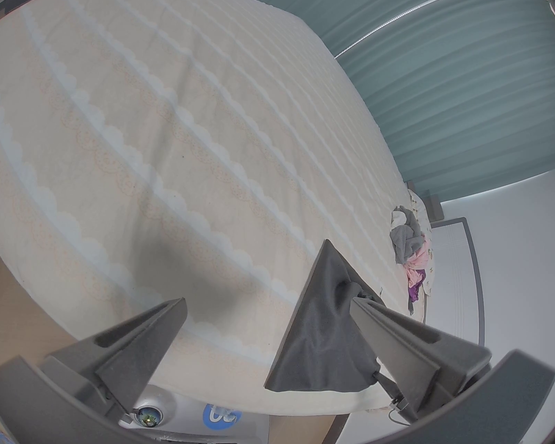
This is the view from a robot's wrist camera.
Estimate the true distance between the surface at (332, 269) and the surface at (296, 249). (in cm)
7.3 centimeters

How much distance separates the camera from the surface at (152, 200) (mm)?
127 millimeters

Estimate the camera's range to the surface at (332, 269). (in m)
0.260 meters

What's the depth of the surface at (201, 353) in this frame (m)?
0.128 meters

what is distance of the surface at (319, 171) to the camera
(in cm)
31.2 centimeters

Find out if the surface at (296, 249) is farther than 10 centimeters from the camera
Yes

